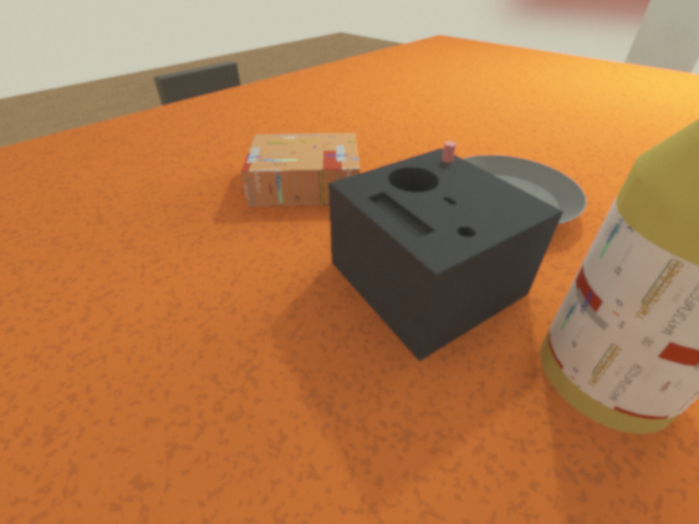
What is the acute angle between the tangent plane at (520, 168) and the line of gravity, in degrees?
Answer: approx. 48°
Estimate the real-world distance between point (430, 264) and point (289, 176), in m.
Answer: approx. 0.186 m
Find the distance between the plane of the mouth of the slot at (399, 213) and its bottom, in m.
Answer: approx. 0.005 m
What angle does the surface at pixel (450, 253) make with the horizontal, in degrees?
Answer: approx. 0°
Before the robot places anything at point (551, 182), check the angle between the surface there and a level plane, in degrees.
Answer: approx. 42°
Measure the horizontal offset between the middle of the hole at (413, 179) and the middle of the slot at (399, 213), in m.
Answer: approx. 0.042 m
